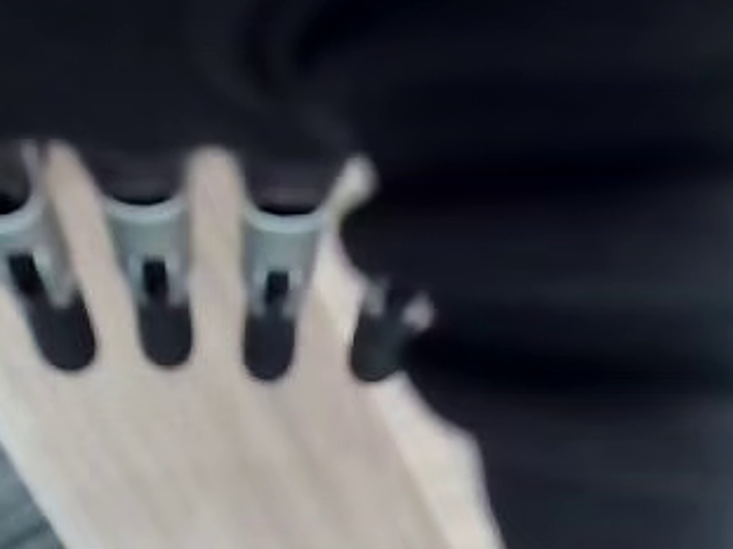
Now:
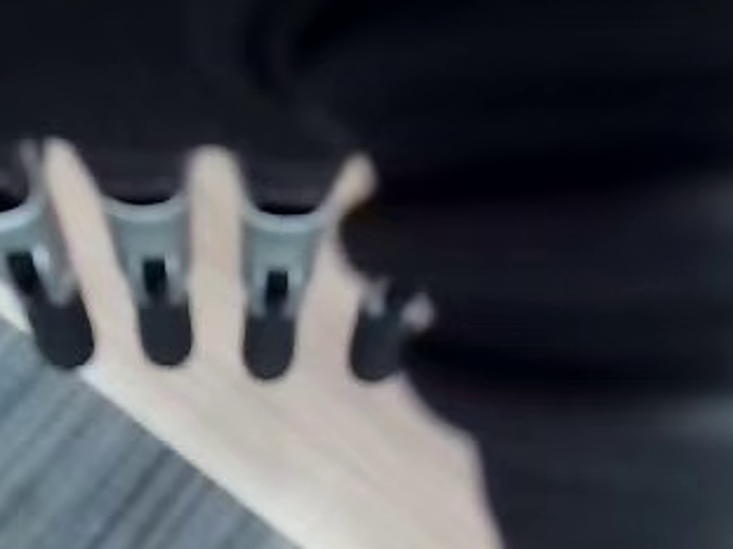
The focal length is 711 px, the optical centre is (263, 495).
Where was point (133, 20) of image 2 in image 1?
on the gripper
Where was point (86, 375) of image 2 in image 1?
out of view
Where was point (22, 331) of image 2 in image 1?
out of view
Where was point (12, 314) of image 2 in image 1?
out of view
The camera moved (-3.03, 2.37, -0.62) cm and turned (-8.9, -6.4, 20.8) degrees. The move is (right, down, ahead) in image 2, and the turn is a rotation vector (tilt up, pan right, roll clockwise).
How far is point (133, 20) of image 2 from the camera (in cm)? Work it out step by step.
In image 1: it moves with the camera, so can't triangulate
Depth by eye ≈ 5.5 cm
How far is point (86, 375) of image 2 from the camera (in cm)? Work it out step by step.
In image 1: out of view, so can't triangulate
Depth by eye ≈ 61.9 cm
